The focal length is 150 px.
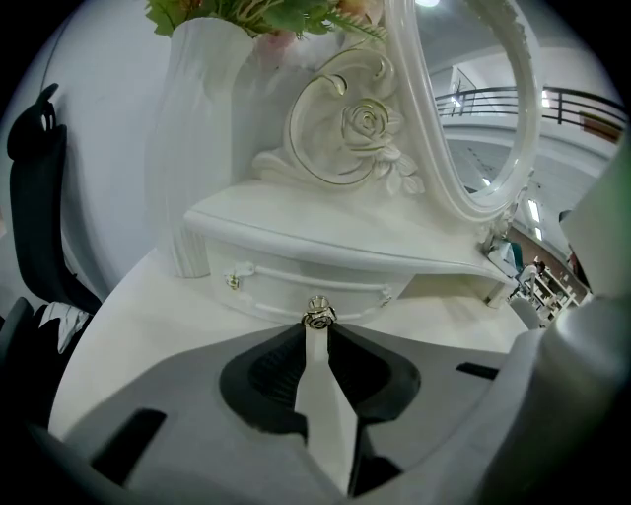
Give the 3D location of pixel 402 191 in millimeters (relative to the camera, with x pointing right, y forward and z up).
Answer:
(134, 201, 93)

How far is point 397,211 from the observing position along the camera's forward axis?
8.51 inches

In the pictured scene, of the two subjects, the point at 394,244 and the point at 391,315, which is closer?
the point at 394,244

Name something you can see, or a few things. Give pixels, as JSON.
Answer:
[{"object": "fluted white vase", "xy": [202, 129]}, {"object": "drawer", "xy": [295, 280]}, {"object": "small metal knob", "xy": [318, 317]}]

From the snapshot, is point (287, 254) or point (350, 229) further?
point (350, 229)

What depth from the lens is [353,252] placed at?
84 millimetres

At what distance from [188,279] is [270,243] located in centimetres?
13.2

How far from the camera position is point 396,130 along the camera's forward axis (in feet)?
0.495

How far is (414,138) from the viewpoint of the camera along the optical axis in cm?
15.0

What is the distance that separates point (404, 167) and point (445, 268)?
0.154 metres

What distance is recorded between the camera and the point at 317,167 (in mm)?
171

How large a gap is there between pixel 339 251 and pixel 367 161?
15.3 cm

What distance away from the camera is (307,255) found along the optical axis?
8.0 cm

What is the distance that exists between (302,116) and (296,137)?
25 mm

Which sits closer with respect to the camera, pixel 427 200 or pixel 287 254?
pixel 287 254

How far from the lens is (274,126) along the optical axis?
0.473ft

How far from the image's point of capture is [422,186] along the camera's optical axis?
19.6 cm

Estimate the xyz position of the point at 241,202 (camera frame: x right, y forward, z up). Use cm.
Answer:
(-5.6, 10.3, 3.7)
